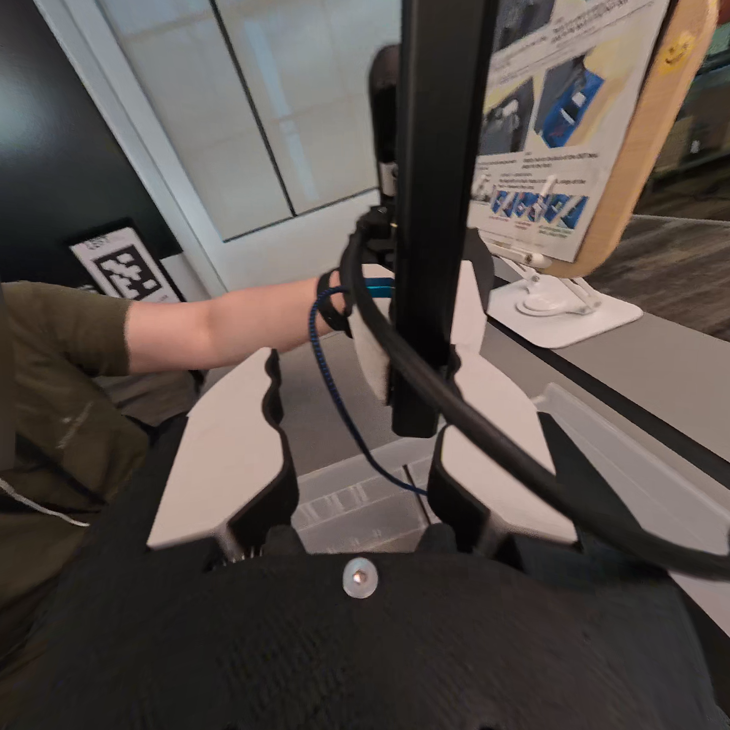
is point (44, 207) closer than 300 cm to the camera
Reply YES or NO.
YES
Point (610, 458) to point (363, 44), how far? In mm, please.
3386 mm
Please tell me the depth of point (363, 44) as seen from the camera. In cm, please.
240.2 cm
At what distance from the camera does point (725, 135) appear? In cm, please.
266.7 cm
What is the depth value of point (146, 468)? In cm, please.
7.4 cm
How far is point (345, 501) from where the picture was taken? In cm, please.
26.9 cm
